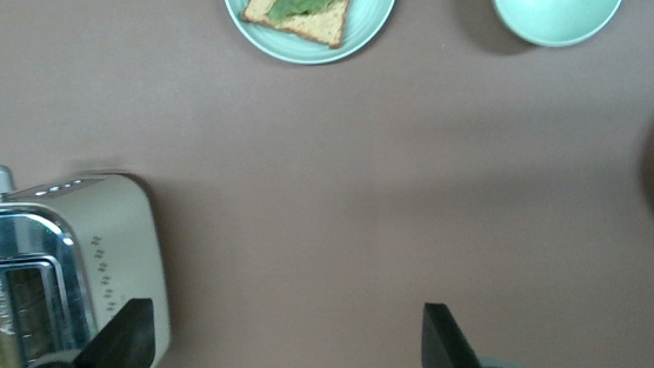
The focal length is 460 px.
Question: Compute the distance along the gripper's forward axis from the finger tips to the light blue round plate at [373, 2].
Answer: The remaining forward travel before the fingers are even with the light blue round plate at [373, 2] is 37.1 cm.

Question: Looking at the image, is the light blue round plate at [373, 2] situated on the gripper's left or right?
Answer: With the gripper as reference, the light blue round plate at [373, 2] sits to the right.

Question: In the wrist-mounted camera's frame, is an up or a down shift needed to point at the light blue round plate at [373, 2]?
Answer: To be aimed dead at the light blue round plate at [373, 2], I should move in my camera view up.

